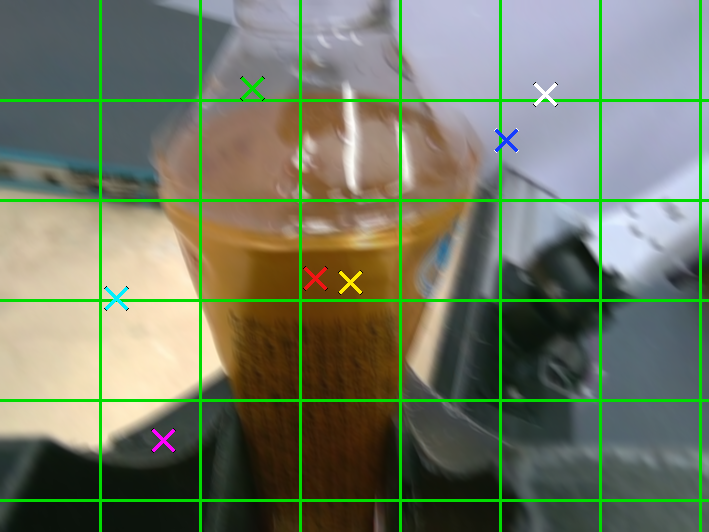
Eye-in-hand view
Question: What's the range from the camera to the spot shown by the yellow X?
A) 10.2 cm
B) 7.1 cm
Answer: B

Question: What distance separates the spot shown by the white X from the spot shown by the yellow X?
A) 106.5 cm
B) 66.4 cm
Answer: B

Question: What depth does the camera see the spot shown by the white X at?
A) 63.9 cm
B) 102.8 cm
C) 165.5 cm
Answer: A

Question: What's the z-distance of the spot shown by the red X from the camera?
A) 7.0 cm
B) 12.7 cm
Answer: A

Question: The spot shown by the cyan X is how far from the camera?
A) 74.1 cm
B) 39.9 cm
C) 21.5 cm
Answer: B

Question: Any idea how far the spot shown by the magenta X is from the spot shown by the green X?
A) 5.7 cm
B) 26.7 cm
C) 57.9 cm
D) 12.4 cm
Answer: A

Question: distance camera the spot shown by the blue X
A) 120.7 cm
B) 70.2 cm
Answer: B

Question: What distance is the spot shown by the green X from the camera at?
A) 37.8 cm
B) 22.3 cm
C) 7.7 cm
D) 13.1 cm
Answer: C

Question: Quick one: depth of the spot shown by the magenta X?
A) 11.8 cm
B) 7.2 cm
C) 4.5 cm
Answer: B

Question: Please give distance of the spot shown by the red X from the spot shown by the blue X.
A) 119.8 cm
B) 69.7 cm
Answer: B

